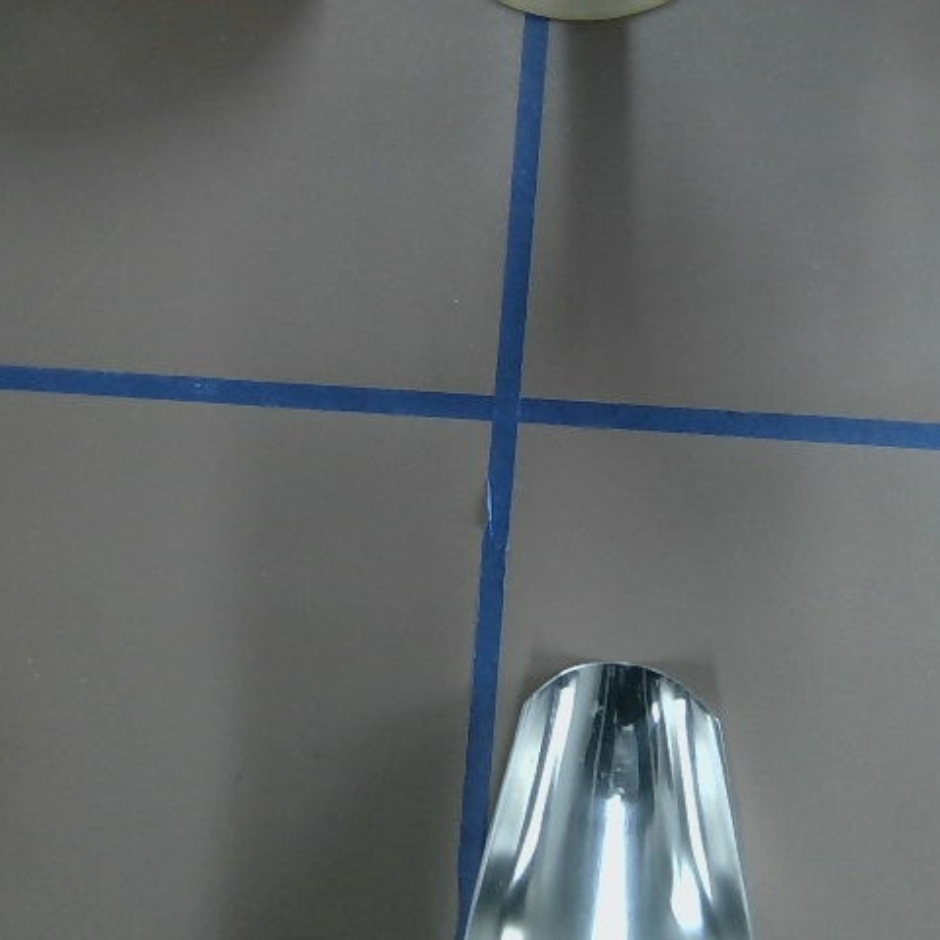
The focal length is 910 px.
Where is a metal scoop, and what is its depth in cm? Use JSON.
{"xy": [611, 841], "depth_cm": 31.7}
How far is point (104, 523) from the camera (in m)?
0.36
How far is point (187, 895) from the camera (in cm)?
34.6
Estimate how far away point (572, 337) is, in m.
0.35
